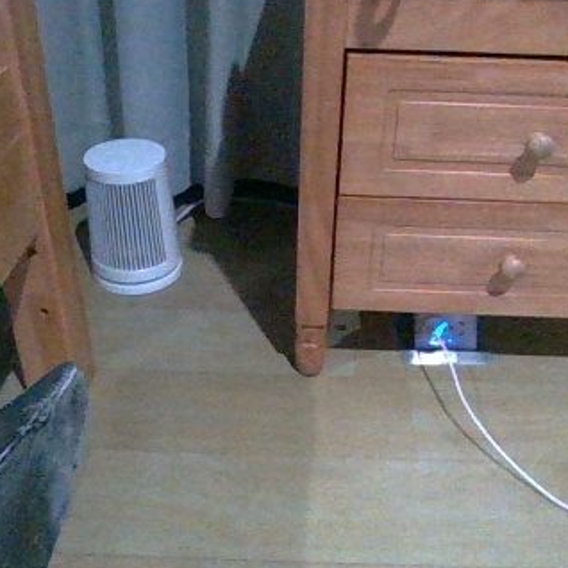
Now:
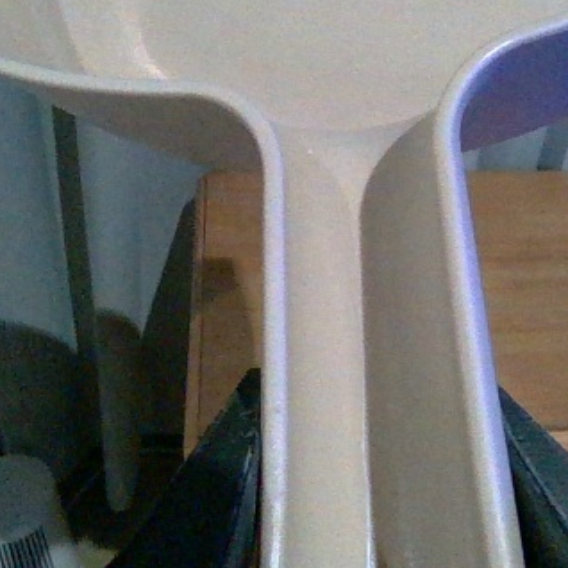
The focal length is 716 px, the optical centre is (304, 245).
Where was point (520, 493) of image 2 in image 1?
on the gripper
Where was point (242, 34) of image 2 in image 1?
out of view
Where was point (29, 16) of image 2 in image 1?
out of view
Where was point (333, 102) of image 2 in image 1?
out of view
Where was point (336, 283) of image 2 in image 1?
out of view
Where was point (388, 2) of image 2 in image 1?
out of view
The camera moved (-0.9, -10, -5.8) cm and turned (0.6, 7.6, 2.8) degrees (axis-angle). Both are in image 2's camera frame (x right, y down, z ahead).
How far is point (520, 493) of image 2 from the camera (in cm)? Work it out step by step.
Match in image 1: it moves with the camera, so can't triangulate
Depth ≈ 7.6 cm
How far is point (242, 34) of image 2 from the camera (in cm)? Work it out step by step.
Match in image 1: out of view, so can't triangulate
Depth ≈ 18.8 cm
